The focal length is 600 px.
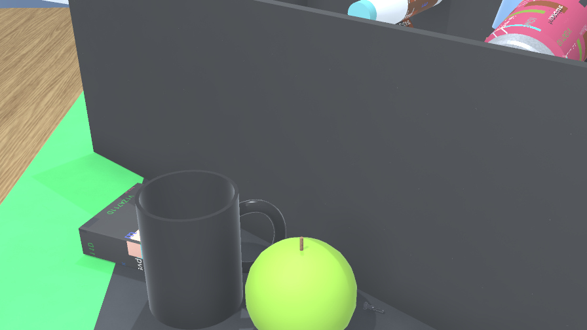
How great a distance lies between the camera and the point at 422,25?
806mm

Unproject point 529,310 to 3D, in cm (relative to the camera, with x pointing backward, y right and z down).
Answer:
(-39.3, 15.5, 9.5)

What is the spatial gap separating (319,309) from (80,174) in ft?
1.266

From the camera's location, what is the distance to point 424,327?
45.5cm

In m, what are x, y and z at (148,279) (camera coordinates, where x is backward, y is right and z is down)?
(-0.449, -0.109, 0.086)

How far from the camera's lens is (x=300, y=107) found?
0.465 meters

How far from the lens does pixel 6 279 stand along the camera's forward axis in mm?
505

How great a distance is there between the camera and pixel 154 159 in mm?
634

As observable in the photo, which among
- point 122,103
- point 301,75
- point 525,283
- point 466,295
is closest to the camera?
point 525,283

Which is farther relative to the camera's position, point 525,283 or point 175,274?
point 175,274

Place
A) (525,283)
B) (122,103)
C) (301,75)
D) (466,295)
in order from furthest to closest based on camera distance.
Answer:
(122,103), (301,75), (466,295), (525,283)

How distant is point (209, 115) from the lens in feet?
1.788

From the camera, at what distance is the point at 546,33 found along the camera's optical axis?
1.450 feet

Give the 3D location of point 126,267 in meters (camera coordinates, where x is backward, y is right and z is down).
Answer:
(-0.519, -0.146, 0.089)

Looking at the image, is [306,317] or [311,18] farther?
[311,18]

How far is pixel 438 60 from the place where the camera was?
0.372 meters

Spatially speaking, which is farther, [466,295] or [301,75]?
[301,75]

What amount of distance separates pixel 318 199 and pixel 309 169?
2.6cm

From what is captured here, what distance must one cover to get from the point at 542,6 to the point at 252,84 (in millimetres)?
237

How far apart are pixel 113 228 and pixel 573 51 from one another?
1.317ft

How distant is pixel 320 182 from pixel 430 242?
0.332ft

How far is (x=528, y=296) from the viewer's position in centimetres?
38.9

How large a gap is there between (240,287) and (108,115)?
0.975 ft
